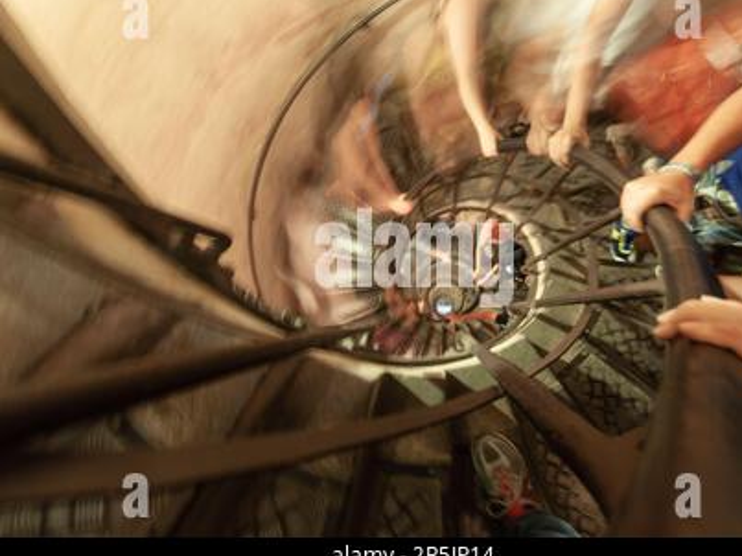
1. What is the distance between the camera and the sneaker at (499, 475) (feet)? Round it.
5
